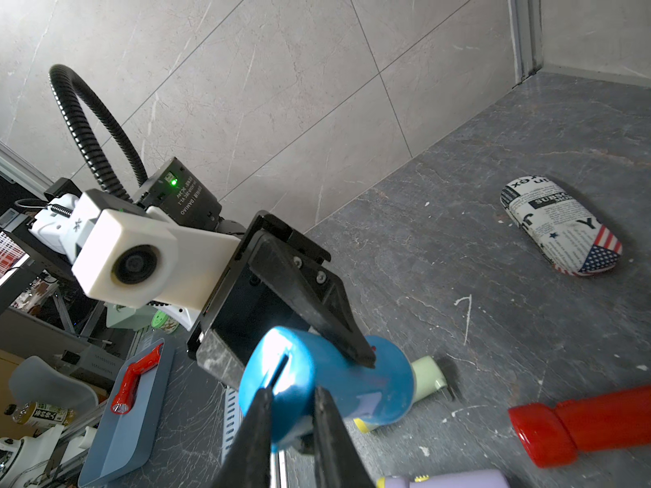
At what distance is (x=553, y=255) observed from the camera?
0.352 meters

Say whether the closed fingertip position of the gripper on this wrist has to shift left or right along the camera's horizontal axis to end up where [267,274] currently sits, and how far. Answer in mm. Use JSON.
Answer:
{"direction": "left", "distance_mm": 21}

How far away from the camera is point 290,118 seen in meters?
0.608

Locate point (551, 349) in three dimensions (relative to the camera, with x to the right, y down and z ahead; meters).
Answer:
(0.242, 0.107, 0.325)

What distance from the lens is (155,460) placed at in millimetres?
504

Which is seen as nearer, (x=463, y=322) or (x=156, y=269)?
(x=156, y=269)

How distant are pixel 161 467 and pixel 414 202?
68.3 centimetres

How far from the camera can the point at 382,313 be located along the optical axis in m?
0.454

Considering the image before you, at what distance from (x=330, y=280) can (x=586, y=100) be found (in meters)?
0.587

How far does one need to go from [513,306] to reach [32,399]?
4.392 ft

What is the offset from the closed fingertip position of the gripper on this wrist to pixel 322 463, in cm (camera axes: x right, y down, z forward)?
(0.9, -0.1, -2.8)

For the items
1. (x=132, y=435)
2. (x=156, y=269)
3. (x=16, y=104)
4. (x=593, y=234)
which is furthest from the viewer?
(x=132, y=435)

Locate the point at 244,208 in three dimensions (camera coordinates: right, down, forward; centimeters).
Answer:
(-21.8, -8.8, 70.2)

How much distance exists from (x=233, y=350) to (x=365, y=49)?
618mm

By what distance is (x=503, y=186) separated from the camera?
1.581ft

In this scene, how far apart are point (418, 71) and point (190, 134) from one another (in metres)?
0.517

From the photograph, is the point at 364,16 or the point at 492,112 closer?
the point at 364,16

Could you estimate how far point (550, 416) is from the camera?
0.880 feet

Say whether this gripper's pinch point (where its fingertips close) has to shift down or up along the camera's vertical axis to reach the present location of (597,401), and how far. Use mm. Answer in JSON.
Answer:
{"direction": "down", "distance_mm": 77}

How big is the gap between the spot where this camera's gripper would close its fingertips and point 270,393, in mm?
12

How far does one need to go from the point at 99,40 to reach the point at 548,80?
2.751 ft

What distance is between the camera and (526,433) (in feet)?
0.875

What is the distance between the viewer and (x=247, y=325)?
16.5 centimetres

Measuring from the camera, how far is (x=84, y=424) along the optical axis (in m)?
0.665

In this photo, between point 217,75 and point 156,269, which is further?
point 217,75

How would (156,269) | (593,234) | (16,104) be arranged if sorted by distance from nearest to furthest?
(156,269) → (593,234) → (16,104)

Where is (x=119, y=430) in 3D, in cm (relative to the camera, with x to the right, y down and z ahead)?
(-48.8, 41.1, 59.3)
